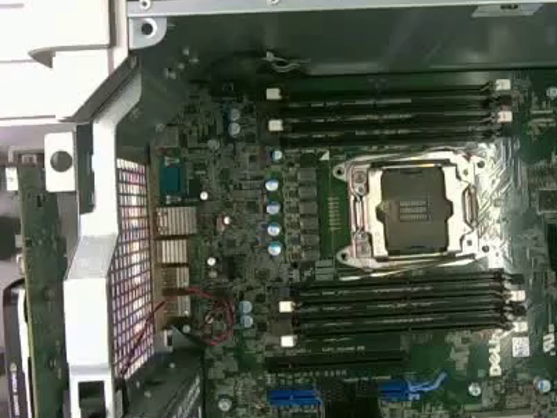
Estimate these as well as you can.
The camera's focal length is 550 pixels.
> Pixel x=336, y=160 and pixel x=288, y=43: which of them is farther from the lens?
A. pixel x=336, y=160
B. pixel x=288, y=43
A.
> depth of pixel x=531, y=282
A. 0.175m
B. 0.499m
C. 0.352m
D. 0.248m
C.
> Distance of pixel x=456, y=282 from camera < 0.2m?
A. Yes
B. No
B.
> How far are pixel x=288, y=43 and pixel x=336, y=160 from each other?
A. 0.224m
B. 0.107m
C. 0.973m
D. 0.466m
B.
